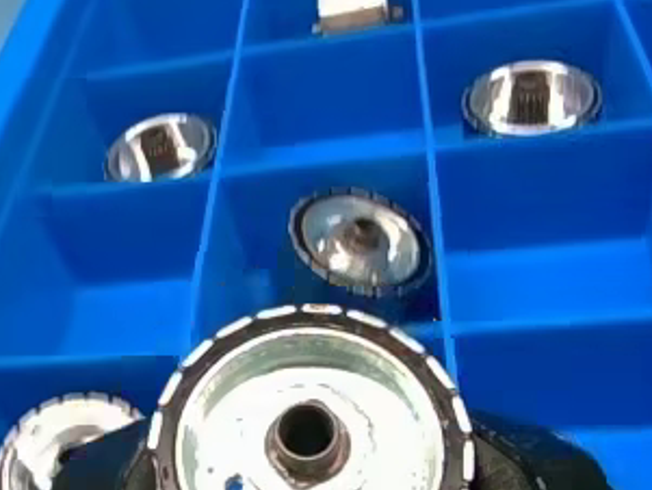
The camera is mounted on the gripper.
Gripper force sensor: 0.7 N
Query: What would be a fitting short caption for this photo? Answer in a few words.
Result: Round metal parts in a blue compartment tray
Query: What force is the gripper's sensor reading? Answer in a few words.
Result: 0.7 N
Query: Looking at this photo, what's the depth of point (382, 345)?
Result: ~0.103 m.
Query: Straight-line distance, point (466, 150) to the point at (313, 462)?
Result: ~0.133 m.
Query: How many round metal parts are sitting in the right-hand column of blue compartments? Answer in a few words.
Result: One part
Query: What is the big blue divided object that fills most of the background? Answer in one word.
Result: Tray
